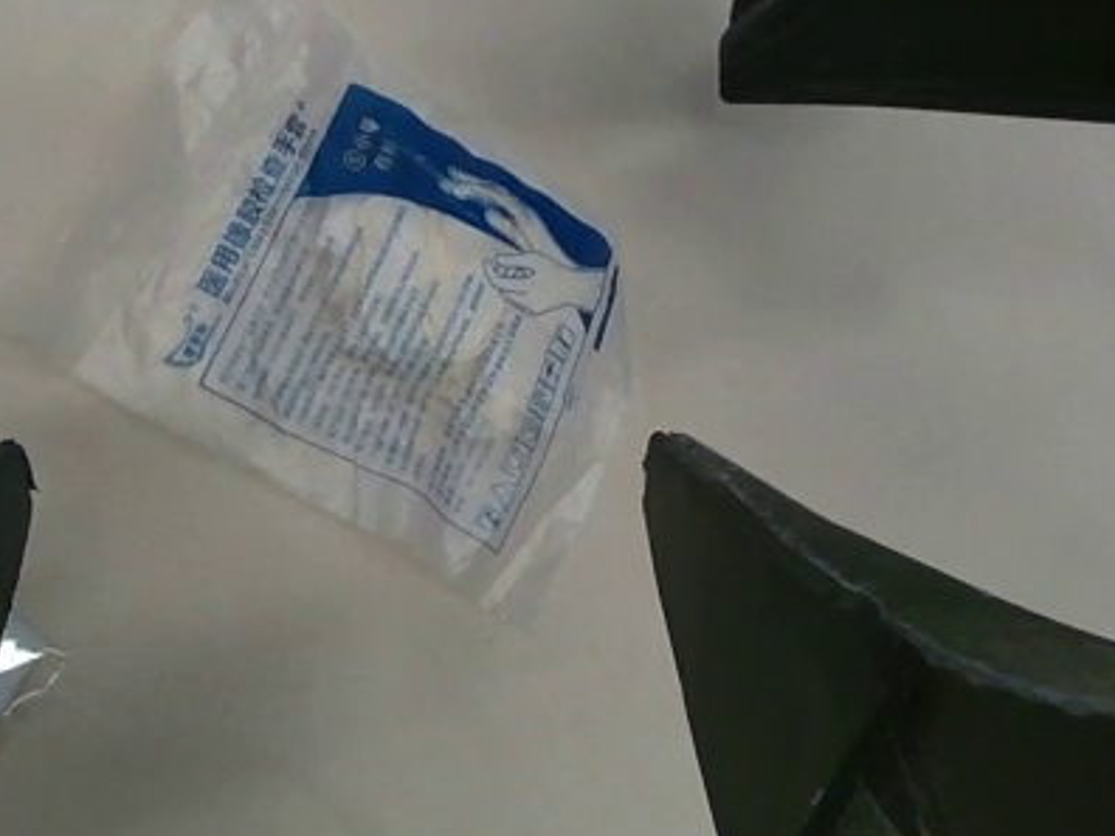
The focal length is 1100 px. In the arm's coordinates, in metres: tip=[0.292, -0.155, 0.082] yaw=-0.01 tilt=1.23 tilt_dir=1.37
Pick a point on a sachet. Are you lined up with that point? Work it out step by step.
Sachet: pixel (398, 308)
Where the gripper would land if it went straight down: (177, 511)
Error right in the picture ≈ 0.047 m
Error up in the picture ≈ 0.047 m
Picture right, in the arm's axes = (cos(yaw), sin(yaw)) = (cos(-0.01), sin(-0.01)) = (1.000, -0.010)
Picture up, in the arm's axes = (-sin(yaw), cos(yaw)) = (0.010, 1.000)
Move = error right × picture right + error up × picture up = 0.047 × (1.000, -0.010) + 0.047 × (0.010, 1.000) = (0.047, 0.047) m
New position = tip + move = (0.292, -0.155) + (0.047, 0.047) = (0.339, -0.108) m
Length of the move = √(0.047² + 0.047²) = 0.066 m
Lined up (within 0.02 m)? 0.066 ≥ 0.02, so no
